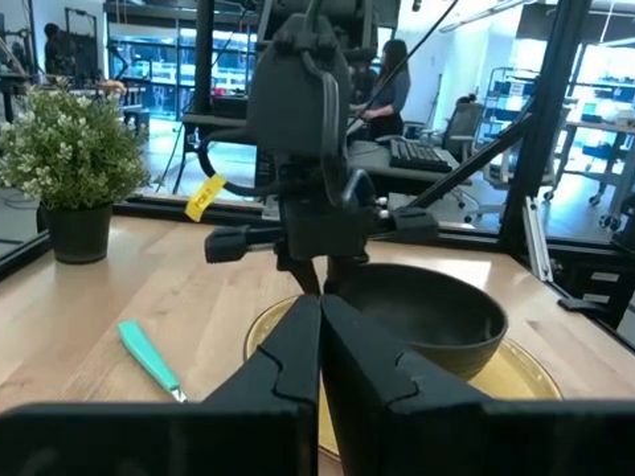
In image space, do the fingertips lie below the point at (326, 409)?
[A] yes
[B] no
[B] no
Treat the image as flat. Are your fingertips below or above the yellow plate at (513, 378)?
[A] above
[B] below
[A] above
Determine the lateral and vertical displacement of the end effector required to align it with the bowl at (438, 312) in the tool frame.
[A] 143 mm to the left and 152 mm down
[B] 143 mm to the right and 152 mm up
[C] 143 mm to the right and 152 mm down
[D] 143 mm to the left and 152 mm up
[C] 143 mm to the right and 152 mm down
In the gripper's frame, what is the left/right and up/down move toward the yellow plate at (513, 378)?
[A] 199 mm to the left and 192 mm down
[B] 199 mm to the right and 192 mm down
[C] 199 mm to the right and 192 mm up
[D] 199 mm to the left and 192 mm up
[B] 199 mm to the right and 192 mm down
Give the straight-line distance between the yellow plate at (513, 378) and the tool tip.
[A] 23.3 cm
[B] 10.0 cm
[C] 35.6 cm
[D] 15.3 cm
[C] 35.6 cm
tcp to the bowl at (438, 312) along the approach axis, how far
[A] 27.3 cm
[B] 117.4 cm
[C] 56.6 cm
[A] 27.3 cm
